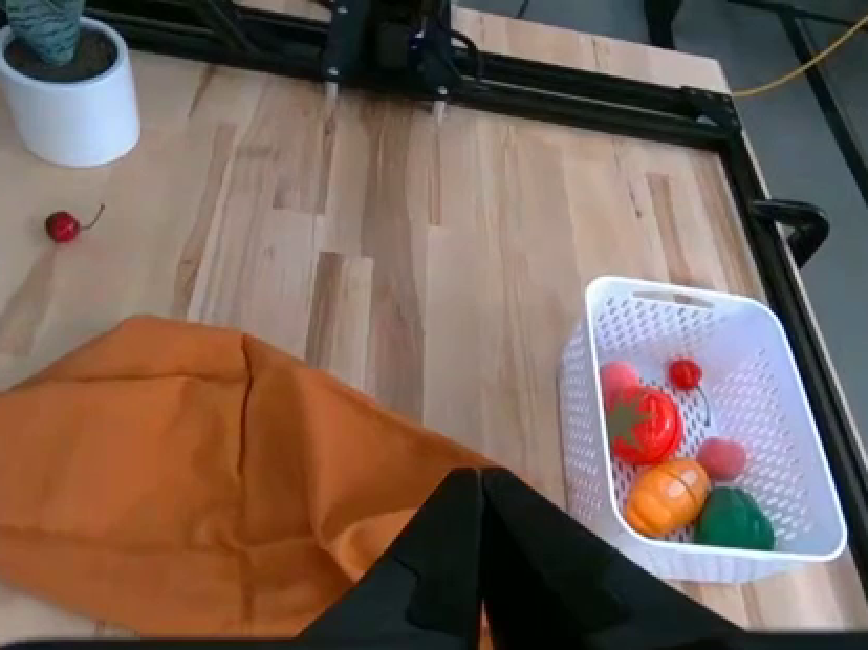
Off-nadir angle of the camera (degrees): 39
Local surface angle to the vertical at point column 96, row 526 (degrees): 75
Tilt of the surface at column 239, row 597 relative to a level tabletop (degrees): 6
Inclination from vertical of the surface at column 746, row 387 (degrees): 10
